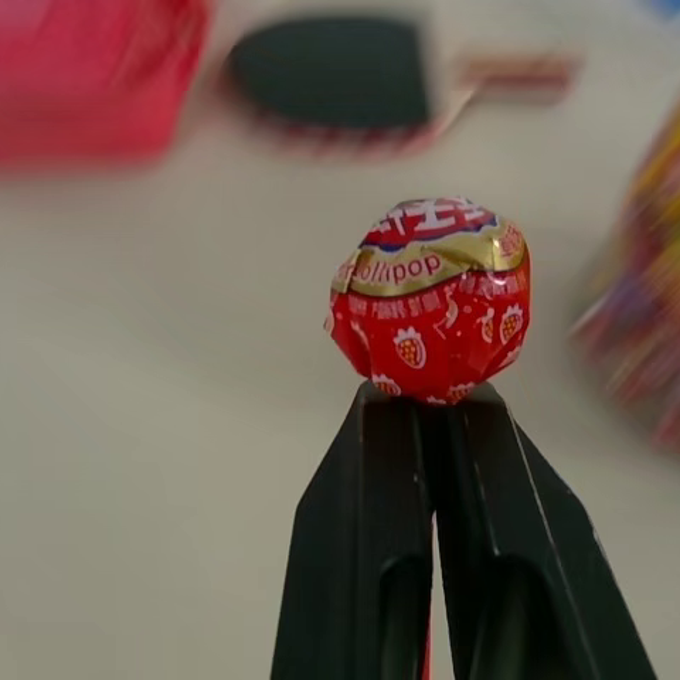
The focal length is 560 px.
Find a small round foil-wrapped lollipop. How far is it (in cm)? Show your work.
Pixel: (428, 319)
Edge pixels: (372, 380), (504, 220)
Apparent size = √((504 − 372)² + (380 − 220)²) = 207 px
Physical size ≈ 3.0 cm
Distance from the camera = focal length × physical size / apparent size = 560 × 3.0 / 207 = 8.1 cm
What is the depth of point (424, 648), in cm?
6.4
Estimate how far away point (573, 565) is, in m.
0.059
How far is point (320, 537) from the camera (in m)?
0.061
